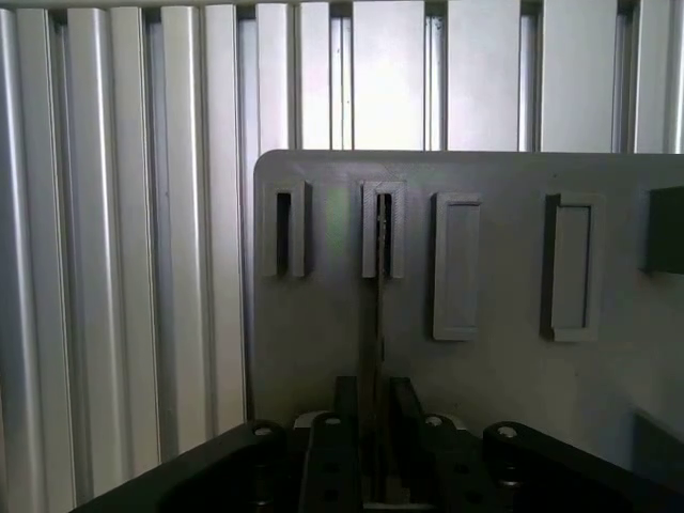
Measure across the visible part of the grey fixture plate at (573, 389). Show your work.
True size ≈ 17.4 cm
Opposite edges: (254, 303), (672, 309)
Apparent size = √((672 - 254)² + (309 - 303)²) = 418 px
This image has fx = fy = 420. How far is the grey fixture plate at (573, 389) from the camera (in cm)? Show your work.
Depth = focal length × true size / apparent size = 420 × 17.4 / 418 = 17.5 cm
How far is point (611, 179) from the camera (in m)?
0.17
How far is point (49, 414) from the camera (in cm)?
18.9
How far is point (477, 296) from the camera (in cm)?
16.6
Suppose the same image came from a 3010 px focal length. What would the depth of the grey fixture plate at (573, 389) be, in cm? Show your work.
Depth = focal length × true size / apparent size = 3010 × 17.4 / 418 = 125.3 cm
